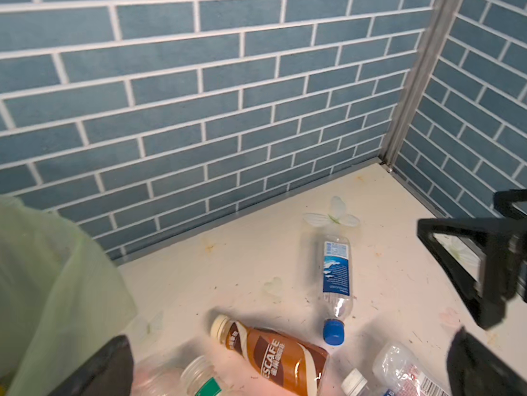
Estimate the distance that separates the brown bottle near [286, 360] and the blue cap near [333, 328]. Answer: Around 3.5 inches
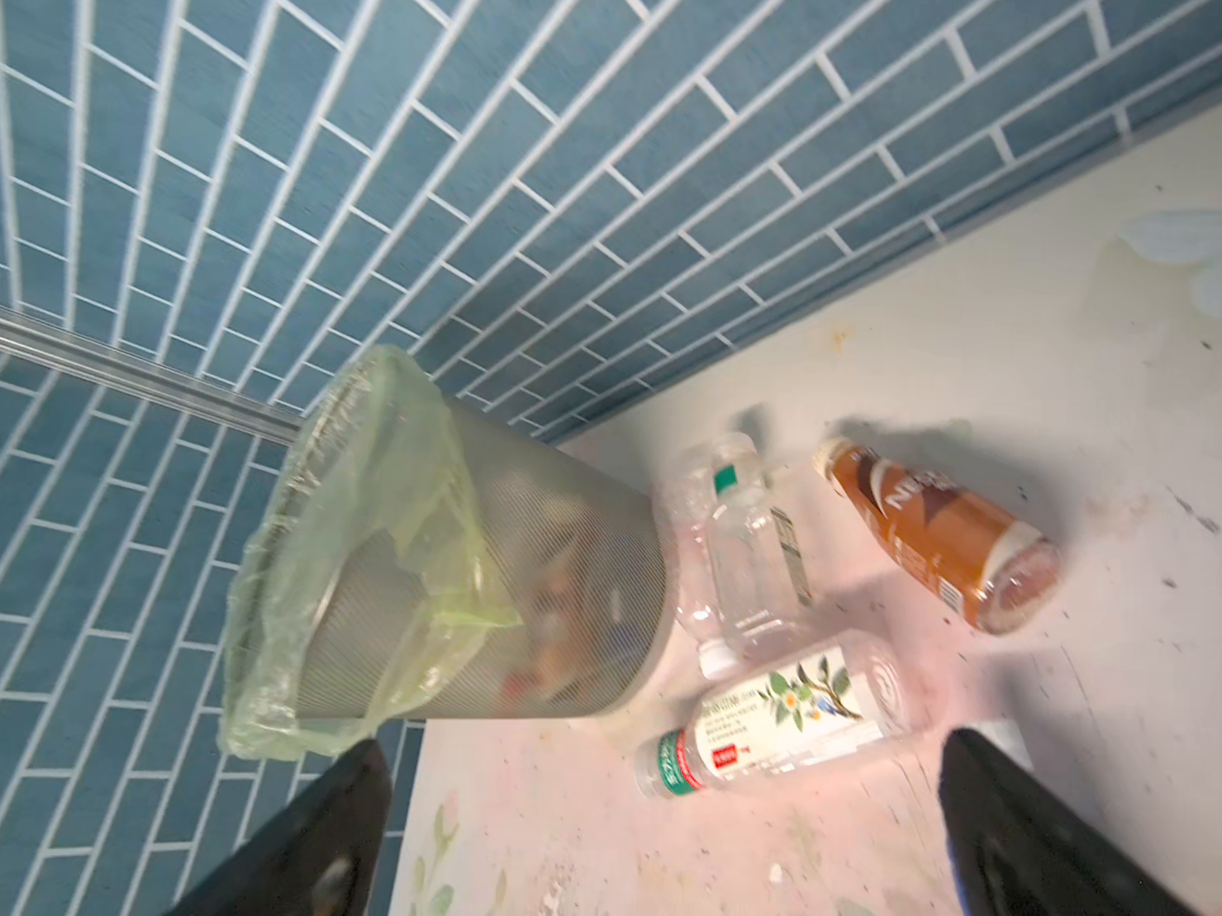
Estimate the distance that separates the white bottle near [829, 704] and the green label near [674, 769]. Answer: Around 5.4 inches
